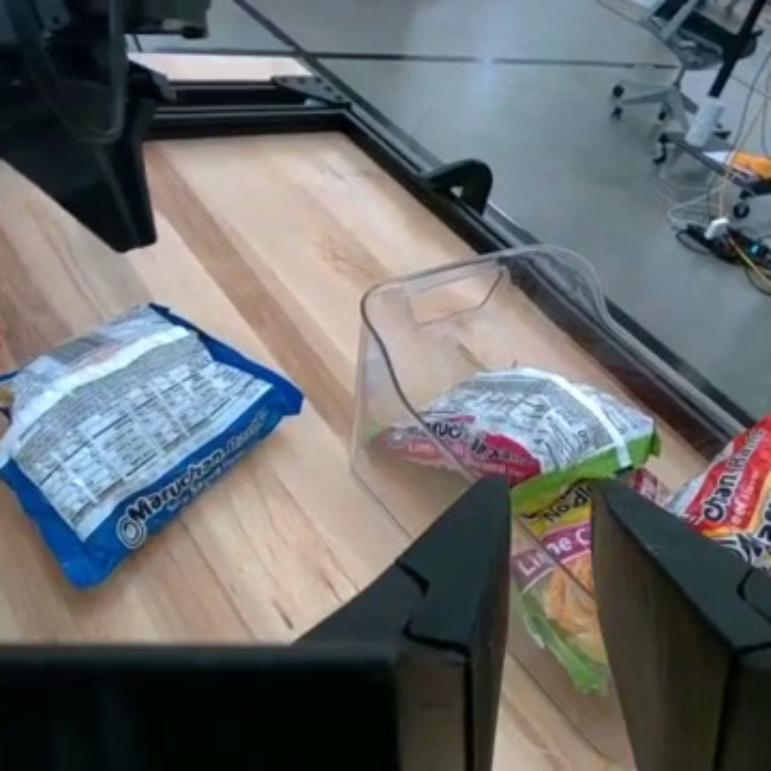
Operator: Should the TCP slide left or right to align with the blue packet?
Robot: left
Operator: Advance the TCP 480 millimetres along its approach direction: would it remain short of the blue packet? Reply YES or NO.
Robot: NO
